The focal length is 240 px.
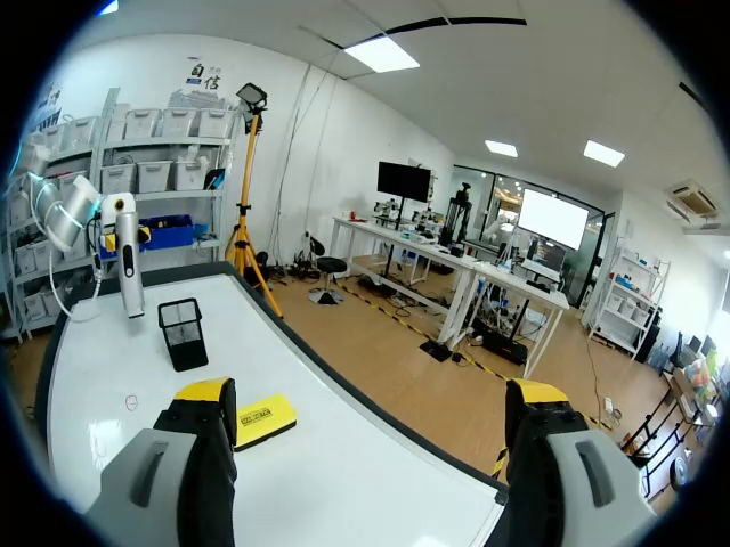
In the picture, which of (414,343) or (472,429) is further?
(414,343)

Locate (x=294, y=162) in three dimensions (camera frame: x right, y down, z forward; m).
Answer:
(-0.867, -1.328, 2.409)

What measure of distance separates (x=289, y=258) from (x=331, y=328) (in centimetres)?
133.8

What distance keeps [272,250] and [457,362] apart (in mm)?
2251

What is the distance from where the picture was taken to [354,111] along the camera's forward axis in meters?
2.719

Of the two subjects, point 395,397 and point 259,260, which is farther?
point 259,260

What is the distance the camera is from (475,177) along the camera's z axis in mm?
5058

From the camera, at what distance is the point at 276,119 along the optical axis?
2005 mm

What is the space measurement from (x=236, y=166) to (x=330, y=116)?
1.361 m

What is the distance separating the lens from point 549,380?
5.200 feet

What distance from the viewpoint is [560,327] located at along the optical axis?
8.873 feet

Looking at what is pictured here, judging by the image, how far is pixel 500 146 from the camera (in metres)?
3.540

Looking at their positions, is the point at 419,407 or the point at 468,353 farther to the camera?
the point at 468,353

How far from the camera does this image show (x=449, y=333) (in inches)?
77.42

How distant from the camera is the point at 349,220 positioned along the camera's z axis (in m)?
2.561

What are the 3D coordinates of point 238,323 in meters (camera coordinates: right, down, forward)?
(-0.294, 0.098, 0.471)

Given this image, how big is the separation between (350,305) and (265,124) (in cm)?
210.3

